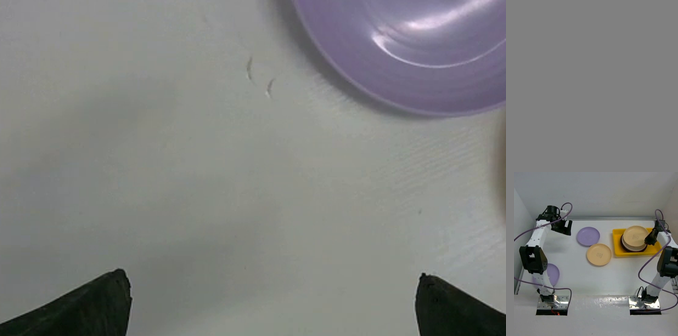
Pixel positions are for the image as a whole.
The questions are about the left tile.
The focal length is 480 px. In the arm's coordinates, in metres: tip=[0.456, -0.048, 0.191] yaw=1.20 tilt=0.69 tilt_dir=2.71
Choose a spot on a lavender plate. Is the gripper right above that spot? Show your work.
Lavender plate: at (451, 7)
Going straight down, the gripper lands at: (274, 206)
Error right in the image: about 0.110 m
Error up in the image: about 0.123 m
Image right, in the arm's axes = (cos(yaw), sin(yaw)) = (cos(1.20), sin(1.20)) = (0.362, 0.932)
Image up, in the arm's axes = (-sin(yaw), cos(yaw)) = (-0.932, 0.362)
Move = error right * image right + error up * image up = 0.110 * (0.362, 0.932) + 0.123 * (-0.932, 0.362) = (-0.075, 0.147) m
Target = tip + move = (0.456, -0.048) + (-0.075, 0.147) = (0.381, 0.099) m
Length of the move = sqrt((-0.075)^2 + 0.147^2) = 0.165 m
Lined up (within 0.02 m)? 0.165 >= 0.02, so no
